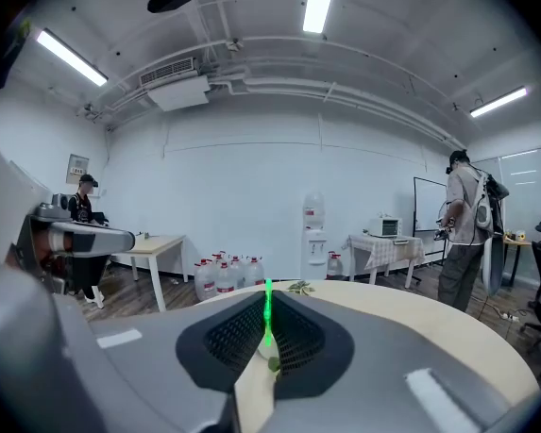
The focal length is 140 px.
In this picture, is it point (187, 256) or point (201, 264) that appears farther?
point (187, 256)

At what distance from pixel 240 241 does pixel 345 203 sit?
1.665 meters

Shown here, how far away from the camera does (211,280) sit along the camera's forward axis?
4.982ft

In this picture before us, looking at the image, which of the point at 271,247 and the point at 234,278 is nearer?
the point at 234,278

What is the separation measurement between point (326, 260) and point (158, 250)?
6.312 feet

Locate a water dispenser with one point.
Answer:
(313, 233)

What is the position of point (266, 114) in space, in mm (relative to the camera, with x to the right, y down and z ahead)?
(-62, -1603, 1984)

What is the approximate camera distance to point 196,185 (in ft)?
6.565

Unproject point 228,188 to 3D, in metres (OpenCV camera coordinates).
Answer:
(-0.599, -0.412, 2.005)

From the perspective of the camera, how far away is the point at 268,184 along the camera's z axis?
2007 mm

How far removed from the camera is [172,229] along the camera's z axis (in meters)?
2.006

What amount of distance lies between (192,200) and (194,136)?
3.463 feet

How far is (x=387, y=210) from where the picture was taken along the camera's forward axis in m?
2.021

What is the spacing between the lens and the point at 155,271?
1.068m

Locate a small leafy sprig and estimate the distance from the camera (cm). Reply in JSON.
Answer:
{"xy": [301, 288], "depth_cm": 45.0}

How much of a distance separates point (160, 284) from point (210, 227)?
4.007ft

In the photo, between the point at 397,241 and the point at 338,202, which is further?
the point at 338,202

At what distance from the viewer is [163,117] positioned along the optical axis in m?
1.968

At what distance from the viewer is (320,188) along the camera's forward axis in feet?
6.593
